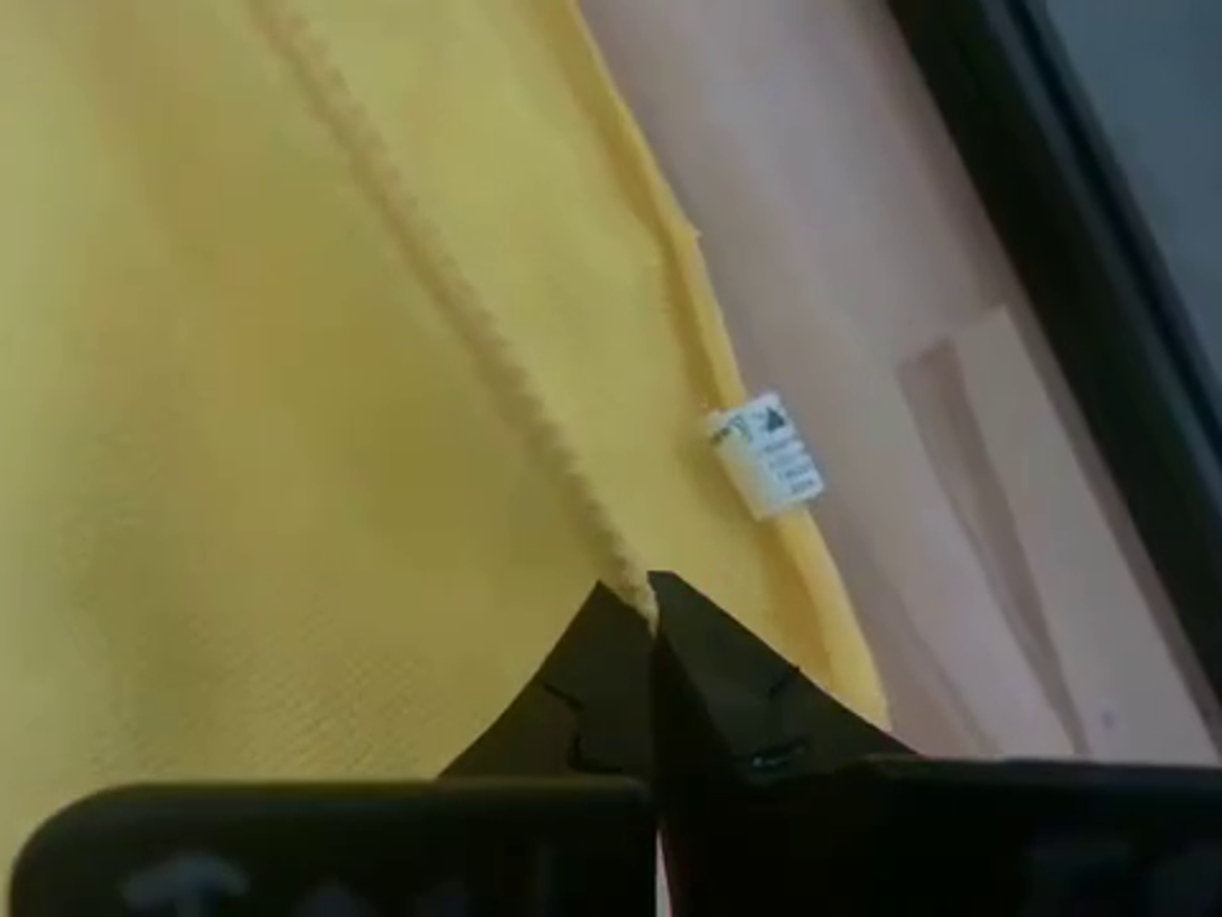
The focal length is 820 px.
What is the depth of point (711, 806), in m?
0.068
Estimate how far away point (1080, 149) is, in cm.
18.3
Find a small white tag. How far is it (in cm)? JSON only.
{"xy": [767, 457], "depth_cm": 15.2}
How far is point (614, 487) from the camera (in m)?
0.147
